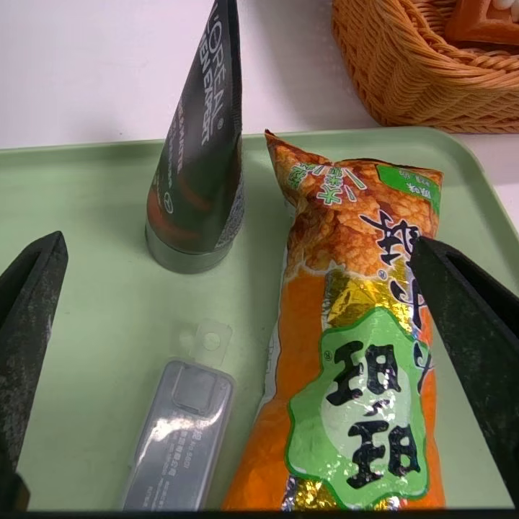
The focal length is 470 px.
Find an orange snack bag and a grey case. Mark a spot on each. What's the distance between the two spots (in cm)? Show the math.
Orange snack bag: at (353, 345), depth ~ 17.9 cm
Grey case: at (181, 440), depth ~ 19.8 cm
Offset across the image ~ 8.0 cm
Depth offset = 19.8 - 17.9 = 1.9 cm
Distance = sqrt(offset across the image**2 + depth offset**2) = sqrt(8.0**2 + 1.9**2) = 8.2 cm
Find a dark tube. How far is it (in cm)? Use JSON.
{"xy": [199, 144], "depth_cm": 15.6}
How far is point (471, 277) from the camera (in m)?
0.10
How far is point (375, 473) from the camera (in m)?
0.17
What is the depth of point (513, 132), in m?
0.34
